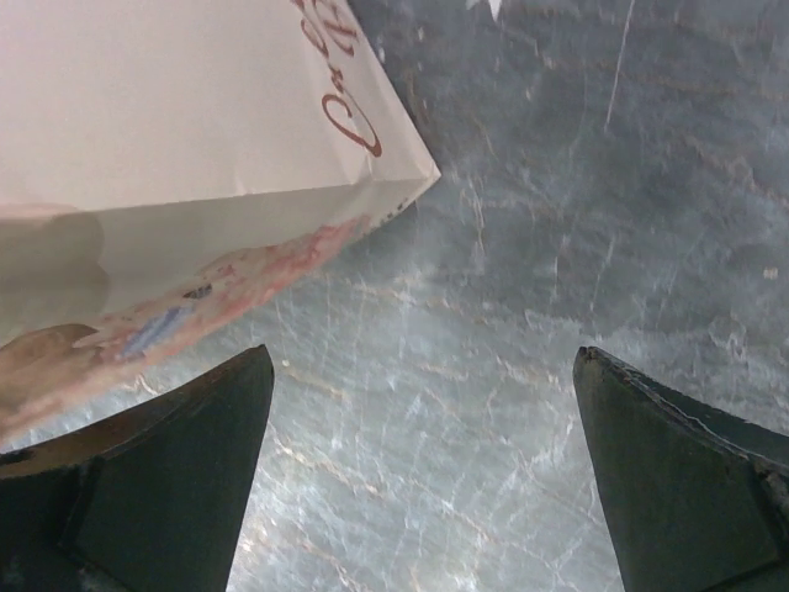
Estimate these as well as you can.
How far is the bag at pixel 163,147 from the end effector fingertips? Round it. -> 9 cm
